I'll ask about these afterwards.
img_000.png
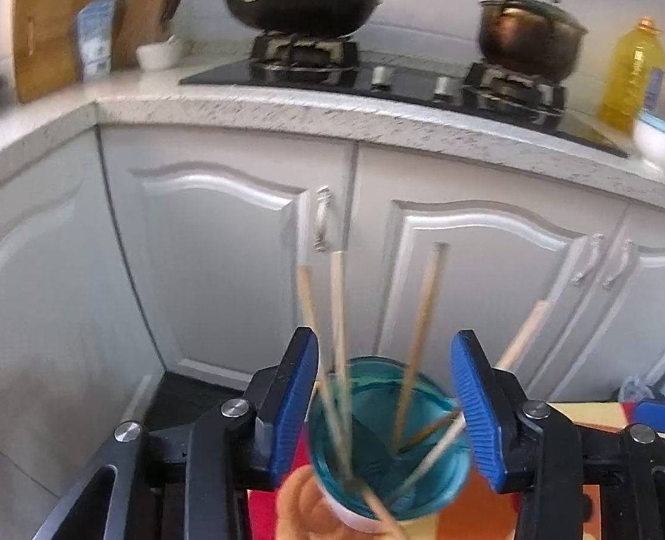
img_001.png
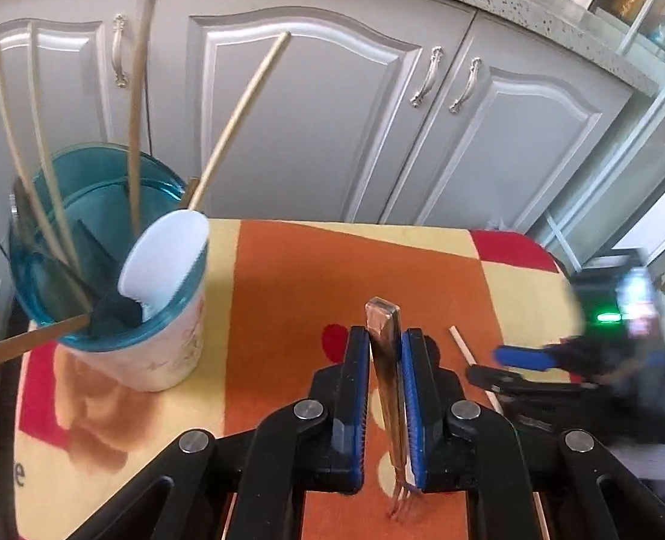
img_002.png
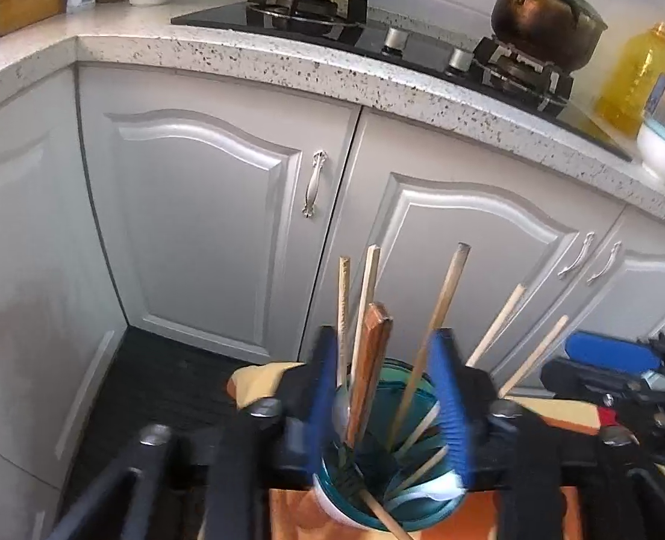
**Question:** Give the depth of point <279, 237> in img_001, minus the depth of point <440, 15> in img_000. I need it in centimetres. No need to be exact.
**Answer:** -42

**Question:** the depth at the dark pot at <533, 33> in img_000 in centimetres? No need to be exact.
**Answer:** 48

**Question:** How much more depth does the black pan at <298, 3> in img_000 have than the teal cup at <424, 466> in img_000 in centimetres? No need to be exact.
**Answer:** 25

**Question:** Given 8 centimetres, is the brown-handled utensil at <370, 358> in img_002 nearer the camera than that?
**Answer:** No.

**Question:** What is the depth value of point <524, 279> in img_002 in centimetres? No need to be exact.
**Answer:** 58

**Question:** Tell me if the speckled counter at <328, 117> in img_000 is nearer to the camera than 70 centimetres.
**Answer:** Yes.

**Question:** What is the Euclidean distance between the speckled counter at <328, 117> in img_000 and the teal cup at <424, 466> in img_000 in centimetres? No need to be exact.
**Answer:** 40

